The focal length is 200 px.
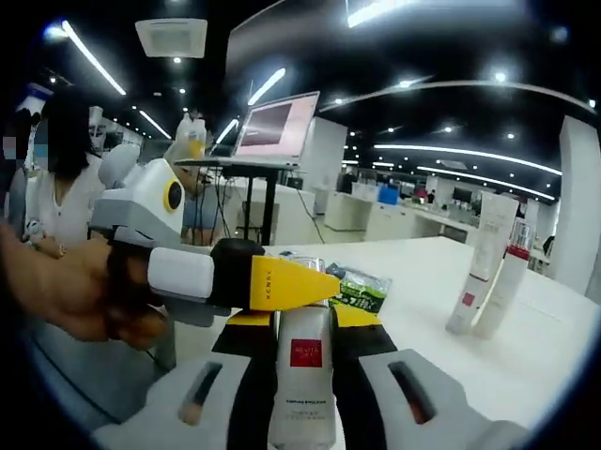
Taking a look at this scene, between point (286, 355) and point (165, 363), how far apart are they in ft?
0.41

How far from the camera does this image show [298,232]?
2.19 meters

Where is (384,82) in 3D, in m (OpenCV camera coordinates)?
(1.325, -2.290, 2.499)

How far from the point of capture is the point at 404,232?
2.43 metres

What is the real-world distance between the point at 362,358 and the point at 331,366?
2.3 centimetres

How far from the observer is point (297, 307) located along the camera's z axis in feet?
0.33

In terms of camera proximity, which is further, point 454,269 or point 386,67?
point 386,67

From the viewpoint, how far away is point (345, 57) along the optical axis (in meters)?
2.15

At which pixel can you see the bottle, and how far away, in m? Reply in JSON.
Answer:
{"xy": [302, 370], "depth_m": 0.071}

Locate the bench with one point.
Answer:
(526, 356)

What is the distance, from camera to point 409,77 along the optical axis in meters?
2.09

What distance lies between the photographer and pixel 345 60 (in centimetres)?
221.0

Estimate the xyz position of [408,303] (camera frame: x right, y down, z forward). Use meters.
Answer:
(0.168, 0.132, 0.269)

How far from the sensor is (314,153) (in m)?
4.83

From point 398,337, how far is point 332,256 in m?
0.25

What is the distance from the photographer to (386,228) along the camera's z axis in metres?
2.71

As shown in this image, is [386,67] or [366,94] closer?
[386,67]

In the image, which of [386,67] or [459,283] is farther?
[386,67]

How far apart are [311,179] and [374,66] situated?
315.7cm
